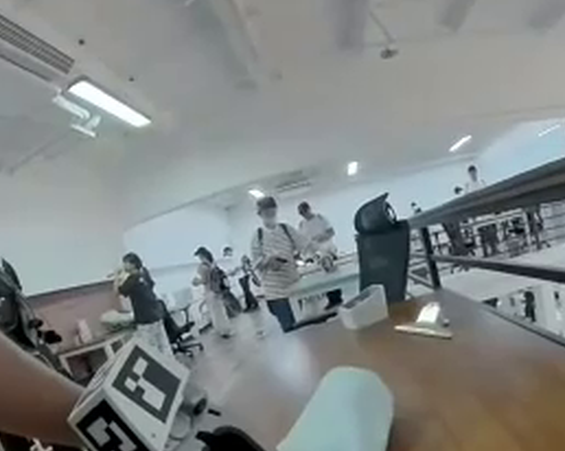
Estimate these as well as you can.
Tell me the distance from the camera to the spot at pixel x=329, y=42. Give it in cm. 419 cm
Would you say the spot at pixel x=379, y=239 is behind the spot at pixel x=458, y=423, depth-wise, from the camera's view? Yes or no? yes
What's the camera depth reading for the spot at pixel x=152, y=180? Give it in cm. 488 cm
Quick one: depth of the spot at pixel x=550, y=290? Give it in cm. 368 cm
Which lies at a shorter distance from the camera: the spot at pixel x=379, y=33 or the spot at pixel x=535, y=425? the spot at pixel x=535, y=425
